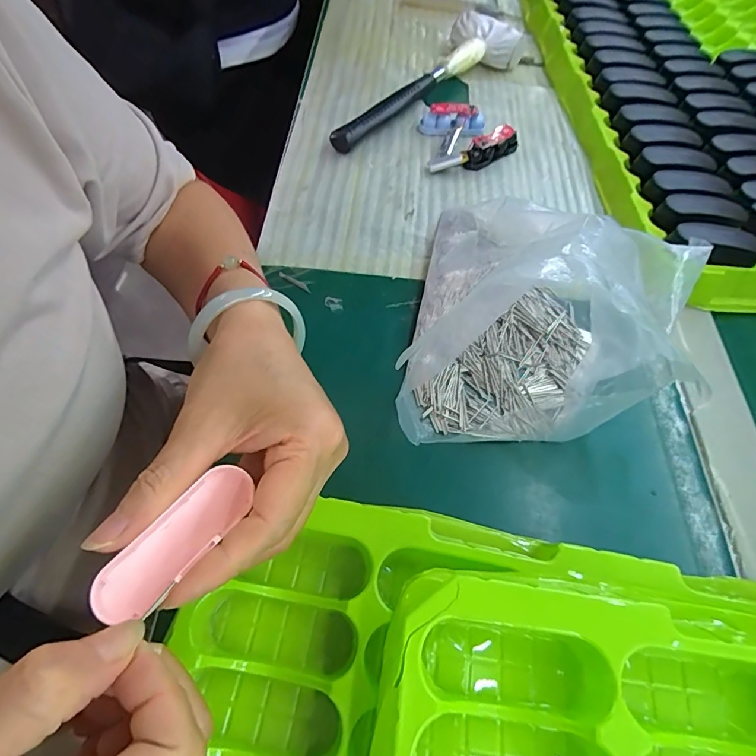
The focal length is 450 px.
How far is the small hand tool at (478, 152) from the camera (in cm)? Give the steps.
Edges: (434, 157), (516, 150)
Real size across the view ≈ 7.3 cm
Size in pixels = √((516 - 434)² + (157 - 150)²) = 82 px
Depth = focal length · real size / size in pixels = 450 · 7.3 / 82 = 40.1 cm
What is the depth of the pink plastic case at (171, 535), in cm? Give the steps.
Edges: (98, 620), (246, 472)
Real size across the view ≈ 8.1 cm
Size in pixels = √((246 - 98)² + (620 - 472)²) = 209 px
Depth = focal length · real size / size in pixels = 450 · 8.1 / 209 = 17.4 cm
